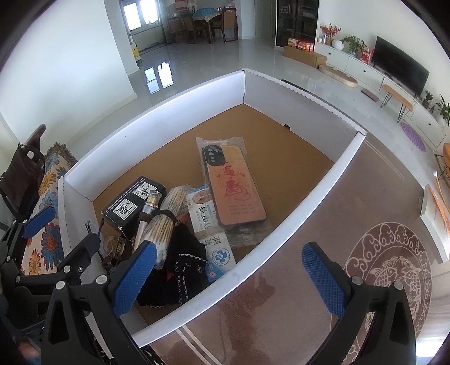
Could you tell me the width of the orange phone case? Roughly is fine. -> 6 centimeters
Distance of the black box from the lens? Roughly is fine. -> It's about 20 centimeters away.
